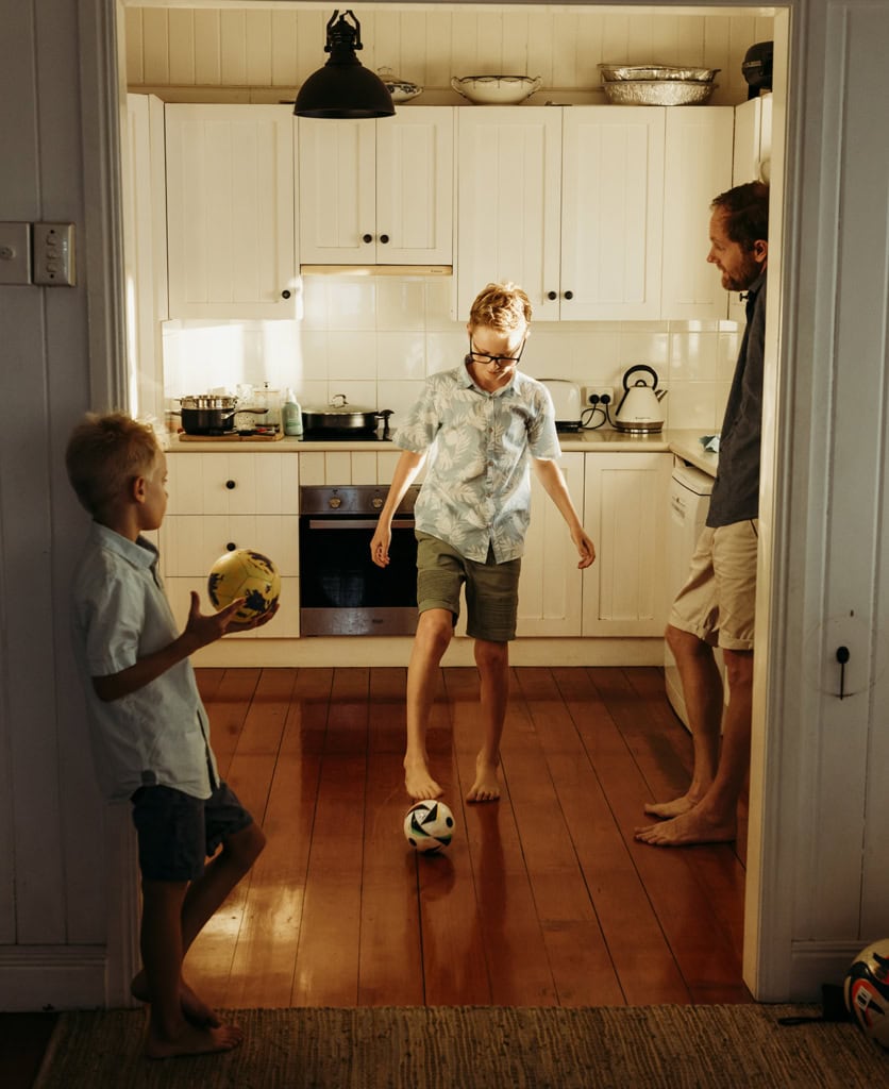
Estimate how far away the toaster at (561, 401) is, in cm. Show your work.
Edge pixels: (557, 379), (577, 431)
True span ≈ 23.5 cm
Span in the image = √((577 - 557)² + (431 - 379)²) = 56 px
Focal length ≈ 1420 px
Distance from the camera = focal length × true span / span in the image = 1420 × 23.5 / 56 = 595.9 cm
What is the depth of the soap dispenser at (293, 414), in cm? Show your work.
Edge pixels: (289, 390), (290, 437)
True span ≈ 19.5 cm
Span in the image = √((290 - 289)² + (437 - 390)²) = 47 px
Distance from the camera = focal length × true span / span in the image = 1420 × 19.5 / 47 = 589.1 cm
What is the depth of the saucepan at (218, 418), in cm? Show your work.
Edge pixels: (178, 413), (267, 412)
True span ≈ 35.3 cm
Span in the image = √((267 - 178)² + (413 - 412)²) = 89 px
Distance from the camera = focal length × true span / span in the image = 1420 × 35.3 / 89 = 563.2 cm
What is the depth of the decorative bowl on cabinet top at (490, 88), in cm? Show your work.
Edge pixels: (451, 87), (539, 87)
True span ≈ 34.3 cm
Span in the image = 539 - 451 = 88 px
Distance from the camera = focal length × true span / span in the image = 1420 × 34.3 / 88 = 553.5 cm
